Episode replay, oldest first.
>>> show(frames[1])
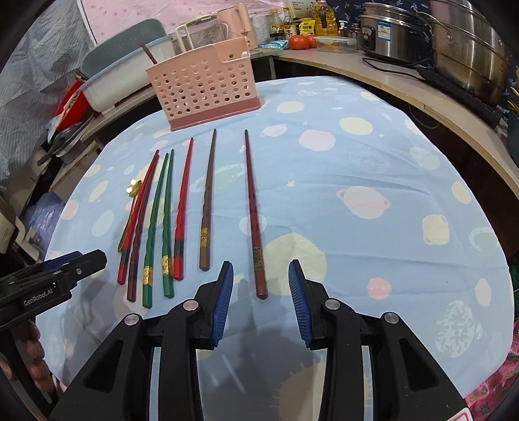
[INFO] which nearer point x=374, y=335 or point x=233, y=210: point x=374, y=335
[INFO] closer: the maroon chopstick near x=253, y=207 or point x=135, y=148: the maroon chopstick near x=253, y=207
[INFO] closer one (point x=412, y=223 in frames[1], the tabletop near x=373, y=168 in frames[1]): point x=412, y=223 in frames[1]
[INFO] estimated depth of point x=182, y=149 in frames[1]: 286 mm
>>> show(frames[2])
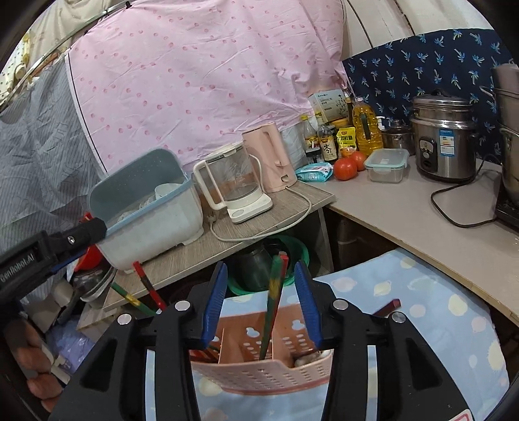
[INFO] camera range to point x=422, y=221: 353 mm
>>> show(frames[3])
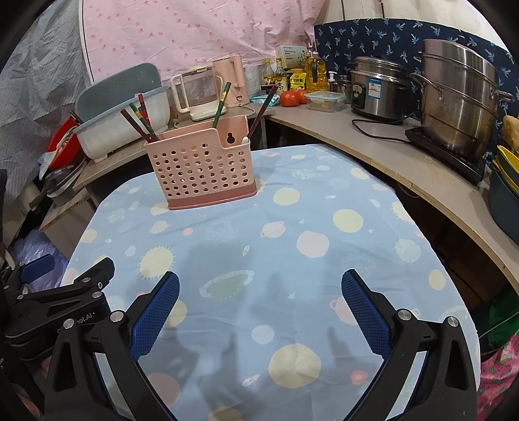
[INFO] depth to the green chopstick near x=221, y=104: 316 mm
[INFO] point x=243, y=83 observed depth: 697 mm
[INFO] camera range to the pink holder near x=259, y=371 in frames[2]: 165 mm
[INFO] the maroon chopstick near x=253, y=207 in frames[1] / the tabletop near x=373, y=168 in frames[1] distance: 140 mm
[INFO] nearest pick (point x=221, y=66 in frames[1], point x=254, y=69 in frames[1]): point x=221, y=66 in frames[1]
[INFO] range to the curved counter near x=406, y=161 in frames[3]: 385 mm
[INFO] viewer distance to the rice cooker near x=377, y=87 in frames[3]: 519 mm
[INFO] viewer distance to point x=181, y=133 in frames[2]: 698 mm
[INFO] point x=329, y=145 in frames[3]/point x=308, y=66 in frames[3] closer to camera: point x=329, y=145 in frames[3]
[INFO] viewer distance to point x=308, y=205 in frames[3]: 344 mm
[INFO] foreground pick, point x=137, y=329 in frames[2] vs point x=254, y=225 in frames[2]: point x=137, y=329 in frames[2]
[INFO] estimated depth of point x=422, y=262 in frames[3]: 225 mm
